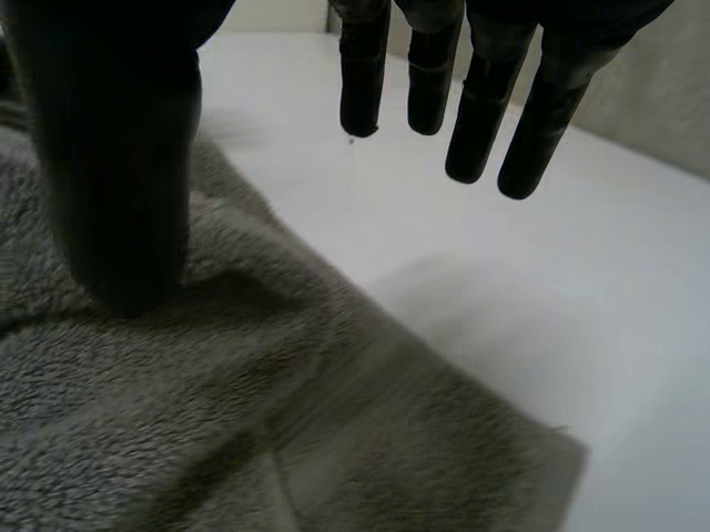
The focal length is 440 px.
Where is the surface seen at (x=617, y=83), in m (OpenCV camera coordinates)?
(0.347, -0.233, 0.564)

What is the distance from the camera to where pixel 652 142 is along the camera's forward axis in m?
0.553

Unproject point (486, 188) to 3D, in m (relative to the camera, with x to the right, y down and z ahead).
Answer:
(0.130, -0.071, 0.421)

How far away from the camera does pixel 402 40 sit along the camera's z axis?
79.5 centimetres

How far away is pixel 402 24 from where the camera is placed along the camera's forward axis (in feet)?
2.577

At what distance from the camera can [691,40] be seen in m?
0.497

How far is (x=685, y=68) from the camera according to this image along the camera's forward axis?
0.509m

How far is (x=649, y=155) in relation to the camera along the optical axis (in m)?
0.558

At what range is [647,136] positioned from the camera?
0.556 metres

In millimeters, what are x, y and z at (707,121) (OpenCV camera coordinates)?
(417, -165, 508)

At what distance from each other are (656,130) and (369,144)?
0.375 meters

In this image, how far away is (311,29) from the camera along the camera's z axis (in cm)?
88.5

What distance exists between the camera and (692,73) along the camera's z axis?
1.658 ft
